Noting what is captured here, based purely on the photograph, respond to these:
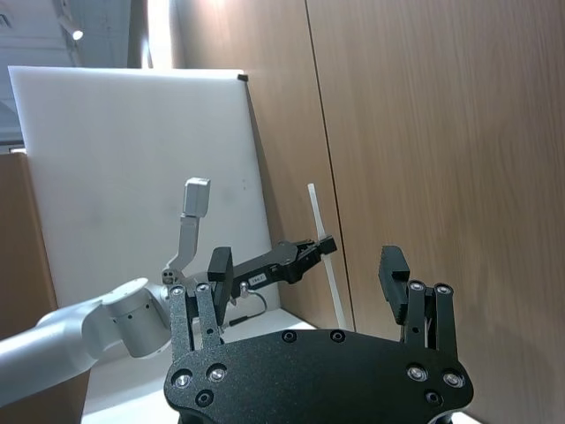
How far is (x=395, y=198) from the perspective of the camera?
534mm

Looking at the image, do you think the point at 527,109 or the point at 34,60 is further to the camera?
the point at 34,60

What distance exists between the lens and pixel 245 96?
1.01 m

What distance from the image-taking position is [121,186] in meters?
0.87

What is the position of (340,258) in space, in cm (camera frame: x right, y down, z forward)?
(11.3, 9.5, 70.3)

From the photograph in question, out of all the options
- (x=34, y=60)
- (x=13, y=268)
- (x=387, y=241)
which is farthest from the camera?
(x=34, y=60)

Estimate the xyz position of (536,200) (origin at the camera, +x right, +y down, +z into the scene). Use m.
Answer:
(0.260, -0.012, 0.354)

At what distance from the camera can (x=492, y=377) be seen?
0.43m

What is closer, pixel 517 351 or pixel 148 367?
pixel 517 351

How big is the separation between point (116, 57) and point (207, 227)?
3138 mm

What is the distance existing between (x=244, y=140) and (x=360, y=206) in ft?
1.65

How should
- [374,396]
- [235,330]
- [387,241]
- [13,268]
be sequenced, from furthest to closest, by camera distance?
[235,330] > [13,268] > [387,241] > [374,396]

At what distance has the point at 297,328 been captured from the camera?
2.922ft

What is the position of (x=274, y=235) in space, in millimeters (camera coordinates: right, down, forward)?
(-26, 68, 994)

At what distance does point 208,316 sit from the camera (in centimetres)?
14.4

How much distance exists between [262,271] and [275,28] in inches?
24.28

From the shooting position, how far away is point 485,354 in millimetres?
432

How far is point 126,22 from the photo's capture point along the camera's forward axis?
3.28m

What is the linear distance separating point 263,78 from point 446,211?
24.40 inches

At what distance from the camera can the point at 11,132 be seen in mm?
3300

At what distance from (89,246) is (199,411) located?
34.13 inches

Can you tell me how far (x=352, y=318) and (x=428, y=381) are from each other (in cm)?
61.3
